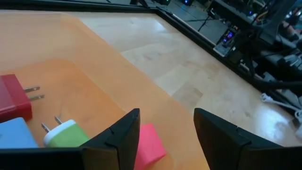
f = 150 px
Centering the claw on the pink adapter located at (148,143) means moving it 0.5 inches left and 2.2 inches down.
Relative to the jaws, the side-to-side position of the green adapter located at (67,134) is 3.4 inches left.
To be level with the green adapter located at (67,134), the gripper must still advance 0.6 inches.
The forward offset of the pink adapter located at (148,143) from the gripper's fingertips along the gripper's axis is 1.4 inches.
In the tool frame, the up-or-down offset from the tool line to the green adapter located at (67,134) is 1.2 inches down.
